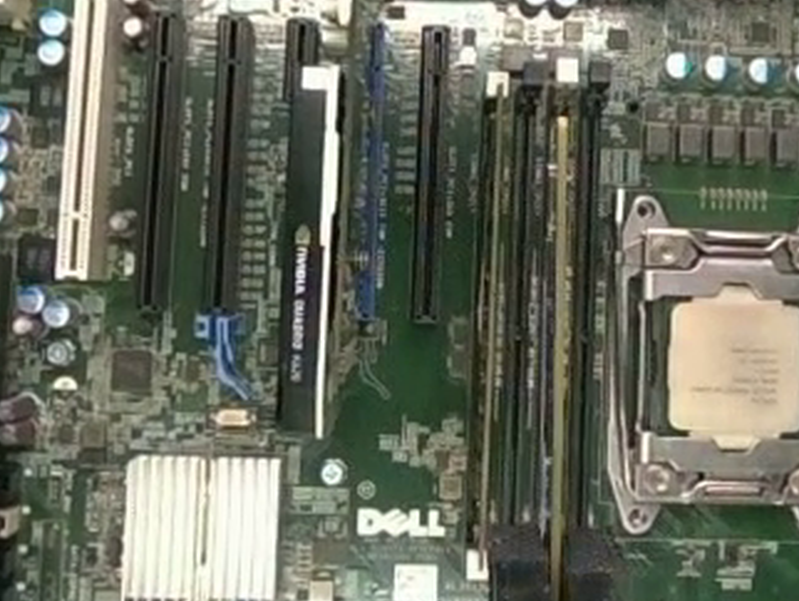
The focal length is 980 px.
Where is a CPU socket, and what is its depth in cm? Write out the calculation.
Pixel: (728, 391)
Endpoints: (730, 501), (734, 231)
Size in the image = sqrt((734 - 730)^2 + (501 - 231)^2) = 270 px
Real size ≈ 8.2 cm
Depth = focal length * real size / size in the image = 980 * 8.2 / 270 = 29.8 cm
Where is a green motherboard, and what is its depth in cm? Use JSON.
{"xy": [696, 63], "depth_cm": 31.2}
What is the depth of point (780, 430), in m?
0.30
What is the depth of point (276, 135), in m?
0.30
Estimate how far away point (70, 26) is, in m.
0.29
